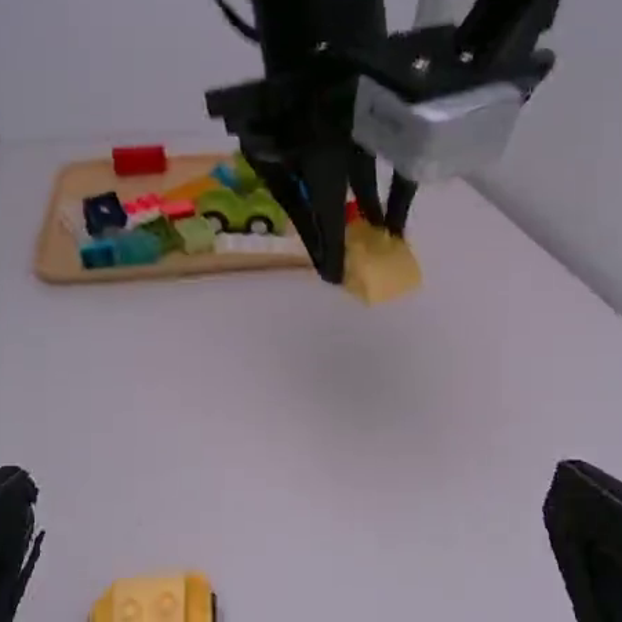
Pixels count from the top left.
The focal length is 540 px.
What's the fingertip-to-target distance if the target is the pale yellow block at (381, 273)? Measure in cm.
18.2 cm.

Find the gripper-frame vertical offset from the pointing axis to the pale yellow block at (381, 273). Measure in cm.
Down by 3.3 cm.

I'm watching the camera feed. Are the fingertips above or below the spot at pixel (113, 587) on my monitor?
Above.

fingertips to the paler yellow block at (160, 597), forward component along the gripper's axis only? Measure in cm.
8.9 cm.

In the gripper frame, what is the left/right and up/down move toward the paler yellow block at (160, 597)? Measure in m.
Left by 0.060 m and down by 0.156 m.

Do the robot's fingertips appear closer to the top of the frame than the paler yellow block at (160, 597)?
Yes.

